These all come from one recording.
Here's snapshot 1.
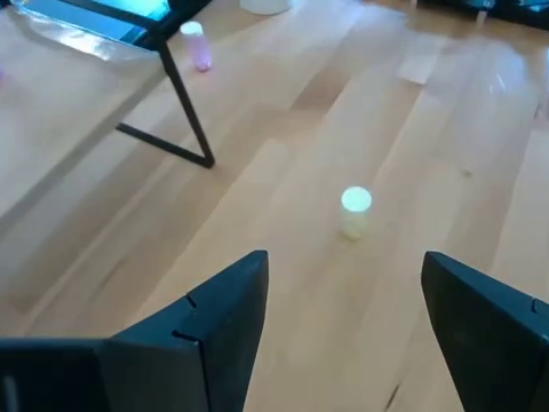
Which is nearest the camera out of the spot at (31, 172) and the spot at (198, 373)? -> spot at (198, 373)
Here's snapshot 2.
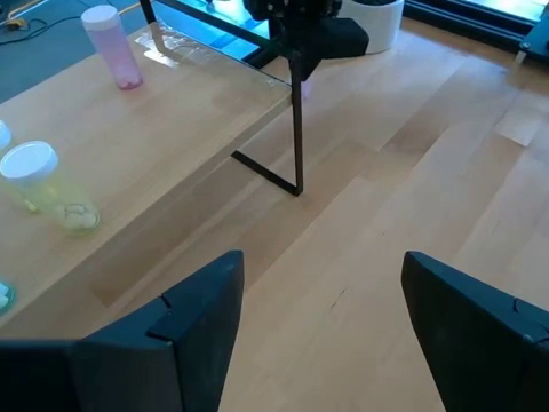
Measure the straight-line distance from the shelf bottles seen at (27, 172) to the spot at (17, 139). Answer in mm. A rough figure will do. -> 139
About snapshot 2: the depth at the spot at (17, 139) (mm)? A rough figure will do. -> 303
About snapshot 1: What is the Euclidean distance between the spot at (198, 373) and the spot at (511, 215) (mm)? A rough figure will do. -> 400
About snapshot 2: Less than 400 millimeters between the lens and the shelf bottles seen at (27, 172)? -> Yes
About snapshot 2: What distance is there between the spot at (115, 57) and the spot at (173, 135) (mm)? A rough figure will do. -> 87
